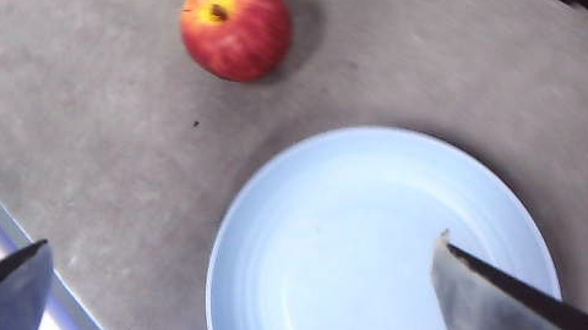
The gripper-frame vertical offset from the gripper line to the apple seen at (x=237, y=22) comes out to 2.1 cm up.
I need to move sideways to line up with the apple seen at (x=237, y=22), and the move is 0.7 cm left.
